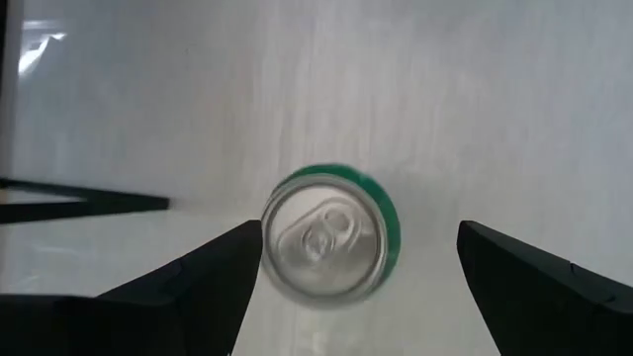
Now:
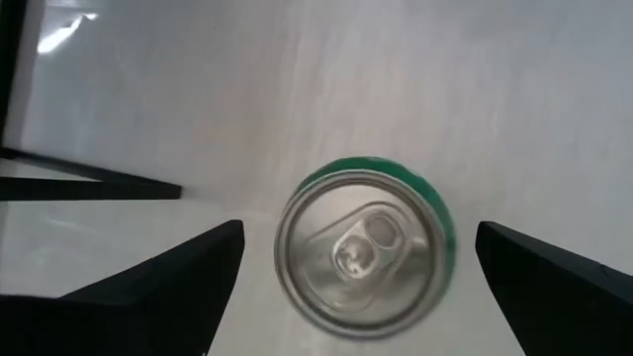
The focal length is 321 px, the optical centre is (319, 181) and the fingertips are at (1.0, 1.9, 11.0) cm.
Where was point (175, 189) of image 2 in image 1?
[163, 201]
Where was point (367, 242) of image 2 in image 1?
[327, 230]
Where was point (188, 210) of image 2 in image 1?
[177, 221]
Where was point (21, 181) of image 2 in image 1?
[17, 207]
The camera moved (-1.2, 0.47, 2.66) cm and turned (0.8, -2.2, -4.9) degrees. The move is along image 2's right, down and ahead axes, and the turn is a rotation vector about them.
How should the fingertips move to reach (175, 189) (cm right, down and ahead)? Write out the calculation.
Match in image 1: (163, 201)
Lens distortion: small
Corrected for the turn = (163, 201) rotated by (-0.8, 2.2, 4.9) degrees = (177, 192)
Disparity in y = 192 - 189 = 3 px, too small to triangulate
Estimated depth ≈ 24.3 cm
Right of the camera = (x - centre x) * depth / focal length = (175 - 319) * 24.3 / 321 = -10.9 cm
Down from the camera = (y - centre y) * depth / focal length = (189 - 181) * 24.3 / 321 = 0.6 cm
From the fingertips = (right, down, depth) - fingertips = (-10.9, 0.6, 24.3) - (1.0, 1.9, 11.0) = (-11.9, -1.3, 13.3) cm
Would closing now pinch that exact spot? no
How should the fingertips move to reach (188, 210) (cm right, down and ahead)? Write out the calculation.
Match in image 1: (177, 221)
Lens distortion: small
Corrected for the turn = (177, 221) rotated by (-0.8, 2.2, 4.9) degrees = (188, 213)
Disparity in y = 213 - 210 = 3 px, too small to triangulate
Estimated depth ≈ 25.0 cm
Right of the camera = (x - centre x) * depth / focal length = (188 - 319) * 25.0 / 321 = -10.2 cm
Down from the camera = (y - centre y) * depth / focal length = (210 - 181) * 25.0 / 321 = 2.3 cm
From the fingertips = (right, down, depth) - fingertips = (-10.2, 2.3, 25.0) - (1.0, 1.9, 11.0) = (-11.2, 0.4, 14.0) cm
Would closing now pinch that exact spot? no
